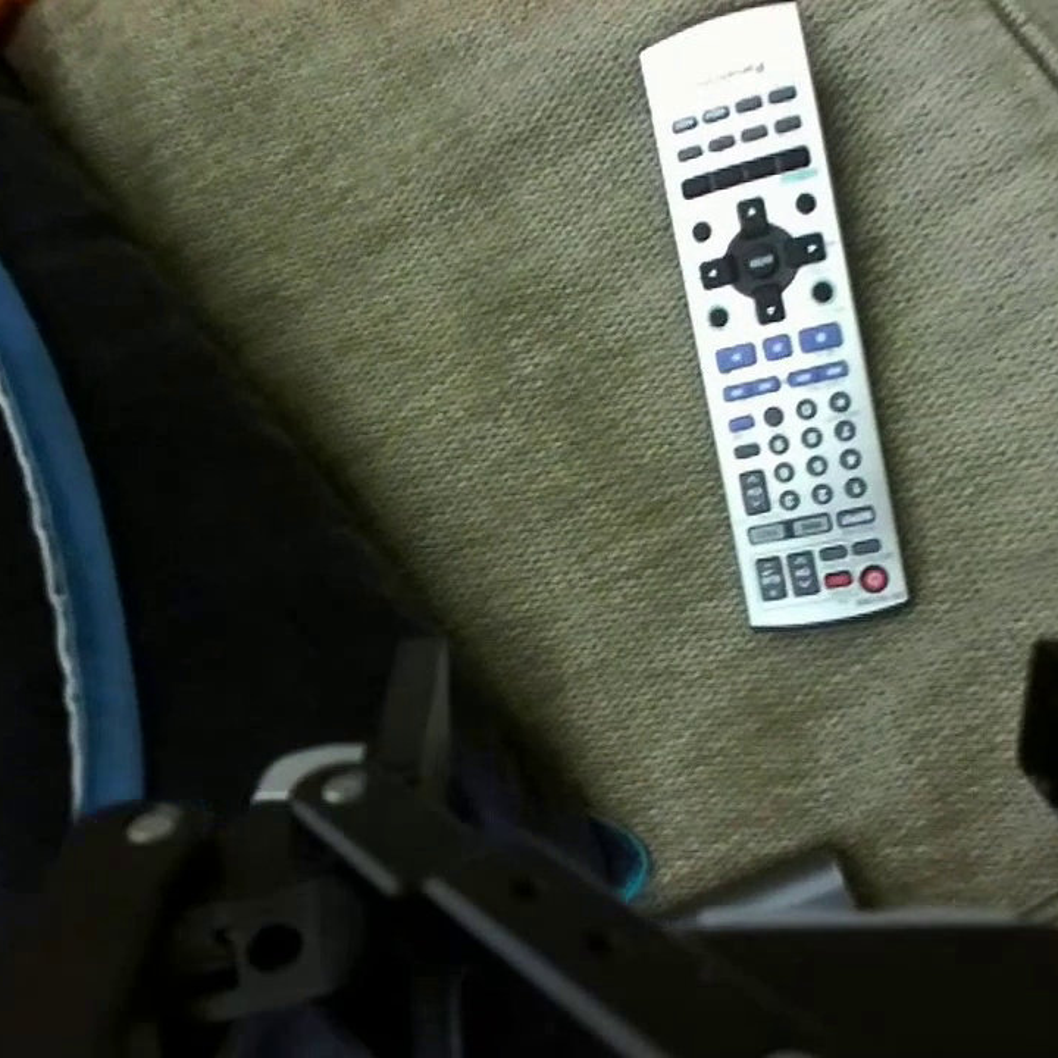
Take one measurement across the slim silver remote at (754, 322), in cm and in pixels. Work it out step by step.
Physical span ≈ 5.0 cm
Opposite edges: (693, 335), (854, 303)
Apparent span = √((854 - 693)² + (335 - 303)²) = 164 px
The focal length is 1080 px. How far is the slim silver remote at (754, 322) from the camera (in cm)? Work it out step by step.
Distance from the camera = focal length · physical span / apparent span = 1080 · 5.0 / 164 = 32.9 cm
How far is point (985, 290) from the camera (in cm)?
33.8
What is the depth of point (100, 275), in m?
0.331
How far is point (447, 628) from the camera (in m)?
0.383
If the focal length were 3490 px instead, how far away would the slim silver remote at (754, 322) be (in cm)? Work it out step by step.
Distance from the camera = focal length · physical span / apparent span = 3490 · 5.0 / 164 = 106.4 cm
